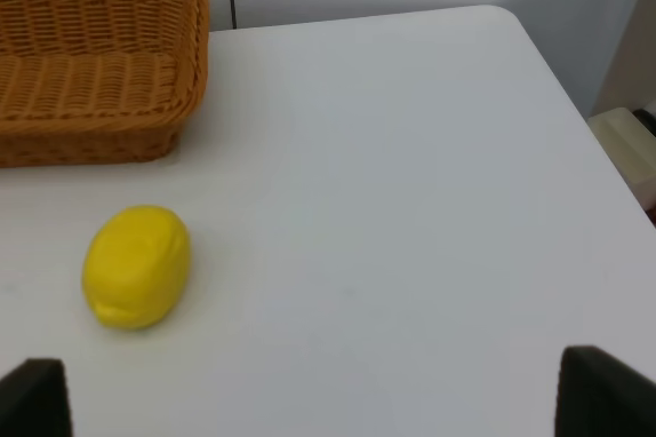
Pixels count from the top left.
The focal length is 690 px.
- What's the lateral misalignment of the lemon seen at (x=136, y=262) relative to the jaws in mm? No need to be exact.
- Left by 93mm
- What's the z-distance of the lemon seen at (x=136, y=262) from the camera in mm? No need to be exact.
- 407mm
